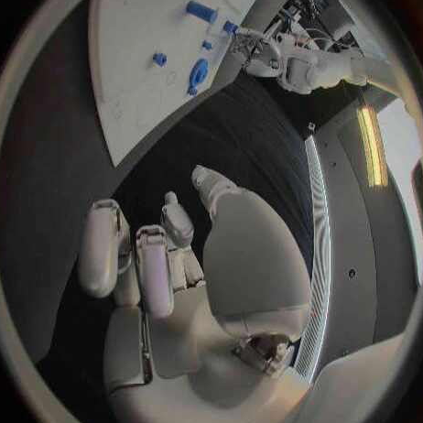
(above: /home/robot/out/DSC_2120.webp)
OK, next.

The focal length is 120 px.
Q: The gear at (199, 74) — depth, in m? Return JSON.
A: {"answer_m": 0.225}
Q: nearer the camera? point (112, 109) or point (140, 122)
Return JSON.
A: {"answer": "point (112, 109)"}
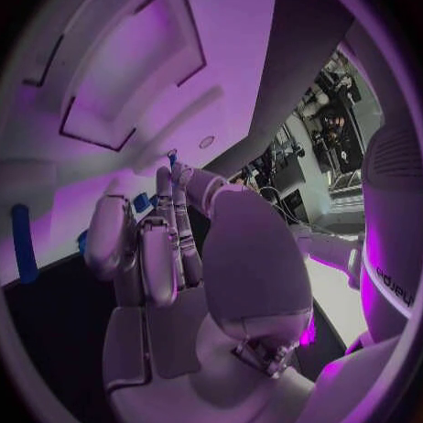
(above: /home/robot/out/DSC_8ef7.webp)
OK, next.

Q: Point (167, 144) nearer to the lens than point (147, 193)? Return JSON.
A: {"answer": true}
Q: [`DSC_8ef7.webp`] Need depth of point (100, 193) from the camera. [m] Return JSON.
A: {"answer_m": 0.101}
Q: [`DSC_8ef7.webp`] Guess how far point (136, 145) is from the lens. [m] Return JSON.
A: {"answer_m": 0.089}
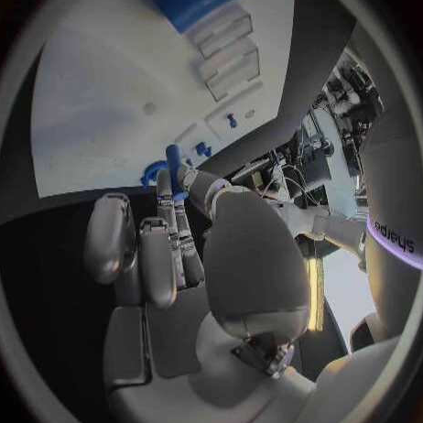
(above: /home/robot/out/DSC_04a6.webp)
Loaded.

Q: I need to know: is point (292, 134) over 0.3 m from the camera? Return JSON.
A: {"answer": true}
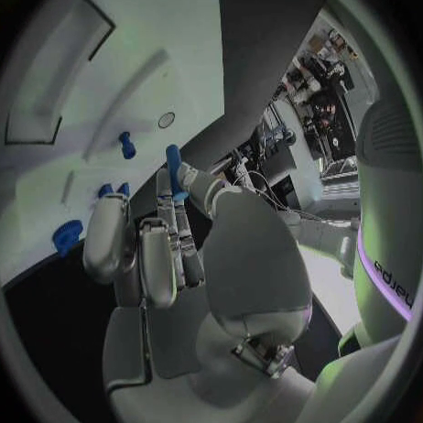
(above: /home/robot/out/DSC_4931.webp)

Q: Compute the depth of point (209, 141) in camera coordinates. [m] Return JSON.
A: {"answer_m": 0.300}
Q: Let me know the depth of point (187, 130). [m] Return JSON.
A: {"answer_m": 0.181}
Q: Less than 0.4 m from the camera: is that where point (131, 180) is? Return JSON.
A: {"answer": true}
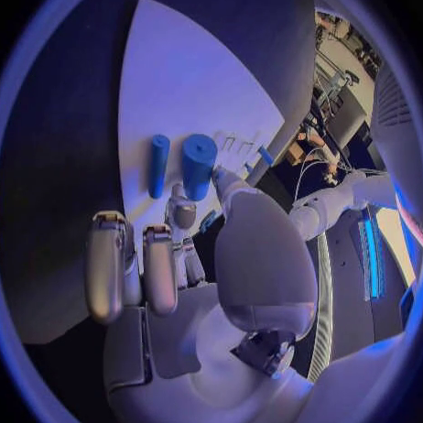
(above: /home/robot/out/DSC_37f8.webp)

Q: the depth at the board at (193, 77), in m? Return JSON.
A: {"answer_m": 0.069}
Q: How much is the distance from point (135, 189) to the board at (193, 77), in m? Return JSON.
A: {"answer_m": 0.091}
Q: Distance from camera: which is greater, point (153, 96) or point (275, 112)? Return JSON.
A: {"answer": "point (275, 112)"}
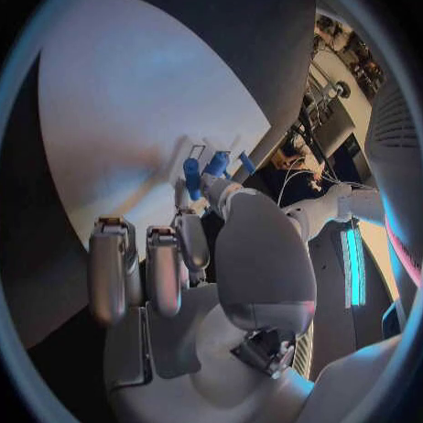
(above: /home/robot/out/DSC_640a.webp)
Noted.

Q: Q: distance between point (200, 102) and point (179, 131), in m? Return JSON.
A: {"answer_m": 0.029}
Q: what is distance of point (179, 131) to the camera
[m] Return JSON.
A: {"answer_m": 0.099}
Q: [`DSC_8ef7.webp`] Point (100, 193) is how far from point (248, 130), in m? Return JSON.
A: {"answer_m": 0.252}
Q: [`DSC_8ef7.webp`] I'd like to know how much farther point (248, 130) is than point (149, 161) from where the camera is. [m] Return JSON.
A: {"answer_m": 0.100}
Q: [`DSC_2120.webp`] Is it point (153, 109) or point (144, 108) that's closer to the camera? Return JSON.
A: {"answer": "point (144, 108)"}
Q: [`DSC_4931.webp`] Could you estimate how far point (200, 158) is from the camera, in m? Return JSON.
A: {"answer_m": 0.376}
